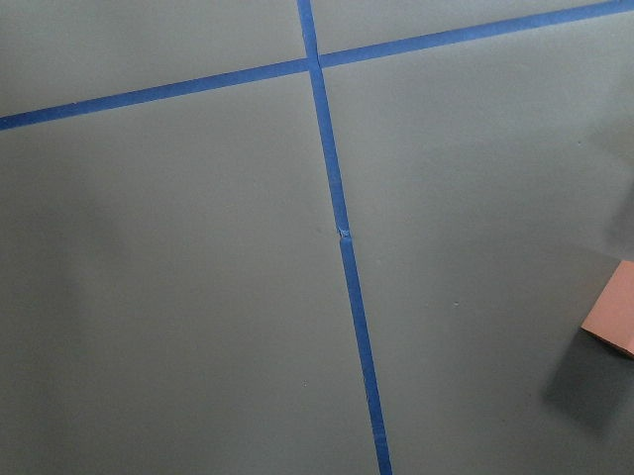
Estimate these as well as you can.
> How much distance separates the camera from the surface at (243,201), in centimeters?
36 centimeters
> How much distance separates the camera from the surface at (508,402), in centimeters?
37 centimeters
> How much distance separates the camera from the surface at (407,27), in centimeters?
35 centimeters
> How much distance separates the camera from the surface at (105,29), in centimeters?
36 centimeters
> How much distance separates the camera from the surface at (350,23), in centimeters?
35 centimeters
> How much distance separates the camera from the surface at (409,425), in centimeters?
37 centimeters
